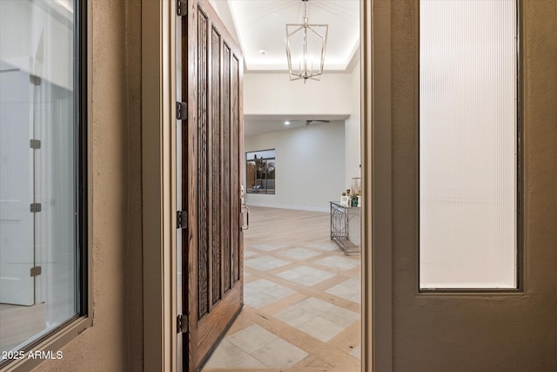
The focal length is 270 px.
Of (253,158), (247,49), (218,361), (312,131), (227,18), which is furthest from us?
(253,158)

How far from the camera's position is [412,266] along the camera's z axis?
4.88ft

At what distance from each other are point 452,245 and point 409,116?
781 mm

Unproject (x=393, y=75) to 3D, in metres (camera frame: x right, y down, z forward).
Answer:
(0.63, -0.61, 1.48)

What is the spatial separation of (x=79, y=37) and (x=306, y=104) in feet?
14.4

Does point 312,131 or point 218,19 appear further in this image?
point 312,131

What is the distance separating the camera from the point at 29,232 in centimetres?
100

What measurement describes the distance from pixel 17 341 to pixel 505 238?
2283mm

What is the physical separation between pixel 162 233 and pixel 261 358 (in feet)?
3.96

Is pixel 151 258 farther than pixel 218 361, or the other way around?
pixel 218 361

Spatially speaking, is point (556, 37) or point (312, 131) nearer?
point (556, 37)

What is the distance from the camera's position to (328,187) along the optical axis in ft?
33.3

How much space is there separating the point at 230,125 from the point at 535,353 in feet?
8.45

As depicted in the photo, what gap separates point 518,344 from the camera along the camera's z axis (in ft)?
4.88

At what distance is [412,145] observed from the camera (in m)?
1.49

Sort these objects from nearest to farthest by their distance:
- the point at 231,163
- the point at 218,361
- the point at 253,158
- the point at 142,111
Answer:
the point at 142,111, the point at 218,361, the point at 231,163, the point at 253,158

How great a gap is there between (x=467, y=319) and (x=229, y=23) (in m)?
4.11

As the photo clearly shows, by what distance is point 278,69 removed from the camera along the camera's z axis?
515 centimetres

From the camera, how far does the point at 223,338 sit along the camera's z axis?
221 cm

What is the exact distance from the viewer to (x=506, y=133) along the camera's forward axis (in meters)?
1.53

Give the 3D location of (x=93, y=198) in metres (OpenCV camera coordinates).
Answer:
(-0.85, 0.06, 1.24)

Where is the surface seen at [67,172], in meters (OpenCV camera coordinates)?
(-0.91, -0.06, 1.17)

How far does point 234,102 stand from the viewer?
2596 mm
